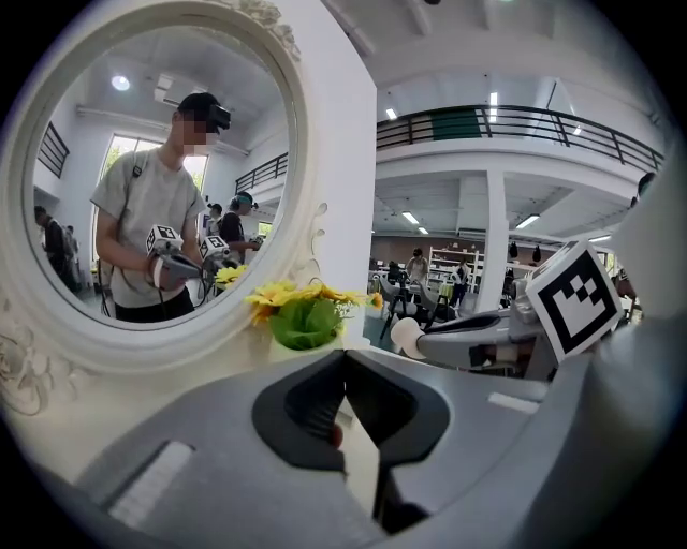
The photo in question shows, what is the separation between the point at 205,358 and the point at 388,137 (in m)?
3.71

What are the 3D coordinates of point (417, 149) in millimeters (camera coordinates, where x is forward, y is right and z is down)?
(2012, 1159, -1906)

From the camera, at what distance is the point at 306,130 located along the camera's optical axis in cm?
27.0

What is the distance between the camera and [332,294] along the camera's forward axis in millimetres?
226

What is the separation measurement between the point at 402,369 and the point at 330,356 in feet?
0.14

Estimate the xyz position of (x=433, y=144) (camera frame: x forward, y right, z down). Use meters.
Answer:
(1.858, 1.367, -1.933)

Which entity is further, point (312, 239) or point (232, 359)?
point (312, 239)

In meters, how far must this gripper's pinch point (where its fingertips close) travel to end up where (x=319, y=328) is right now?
0.10

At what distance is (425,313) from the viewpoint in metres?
2.02

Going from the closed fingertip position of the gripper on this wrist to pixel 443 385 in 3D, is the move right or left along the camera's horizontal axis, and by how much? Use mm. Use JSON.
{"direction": "right", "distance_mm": 37}

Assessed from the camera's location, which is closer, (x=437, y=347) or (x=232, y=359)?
(x=437, y=347)

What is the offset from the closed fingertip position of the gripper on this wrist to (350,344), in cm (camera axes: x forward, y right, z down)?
(24.8, 1.2, 11.4)

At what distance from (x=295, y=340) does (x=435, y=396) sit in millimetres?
188

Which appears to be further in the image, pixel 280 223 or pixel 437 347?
pixel 280 223

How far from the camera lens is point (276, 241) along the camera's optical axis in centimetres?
28.4

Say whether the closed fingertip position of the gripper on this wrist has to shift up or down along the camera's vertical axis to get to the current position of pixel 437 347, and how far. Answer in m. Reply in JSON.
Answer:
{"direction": "down", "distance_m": 0.022}

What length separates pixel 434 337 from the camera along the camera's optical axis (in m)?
0.15

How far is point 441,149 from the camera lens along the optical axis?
1791mm

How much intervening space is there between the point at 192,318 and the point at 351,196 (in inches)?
19.54

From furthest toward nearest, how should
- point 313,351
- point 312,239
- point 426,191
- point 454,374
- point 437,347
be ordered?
point 426,191 > point 312,239 > point 313,351 > point 437,347 > point 454,374

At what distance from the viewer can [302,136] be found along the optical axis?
0.909 feet

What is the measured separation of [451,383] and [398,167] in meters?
2.97

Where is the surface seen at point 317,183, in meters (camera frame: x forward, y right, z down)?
(0.322, -0.053, -0.192)

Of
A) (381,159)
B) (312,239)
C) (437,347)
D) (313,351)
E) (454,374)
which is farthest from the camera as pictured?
(381,159)

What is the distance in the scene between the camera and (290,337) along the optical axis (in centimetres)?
20.4

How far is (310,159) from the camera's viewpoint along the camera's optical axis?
0.29 m

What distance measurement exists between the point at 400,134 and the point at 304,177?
3.32m
